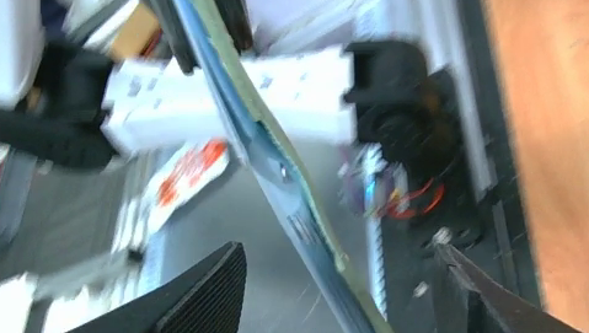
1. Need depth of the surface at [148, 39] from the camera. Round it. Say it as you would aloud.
thirty-four inches
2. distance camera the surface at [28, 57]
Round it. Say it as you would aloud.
fifteen inches
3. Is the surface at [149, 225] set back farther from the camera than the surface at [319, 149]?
yep
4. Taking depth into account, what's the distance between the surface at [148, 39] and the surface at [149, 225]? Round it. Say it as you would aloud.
eleven inches
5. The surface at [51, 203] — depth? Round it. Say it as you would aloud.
one hundred twenty-six inches
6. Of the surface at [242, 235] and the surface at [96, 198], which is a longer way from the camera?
the surface at [96, 198]
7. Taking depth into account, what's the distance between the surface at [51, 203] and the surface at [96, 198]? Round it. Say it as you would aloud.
twenty inches
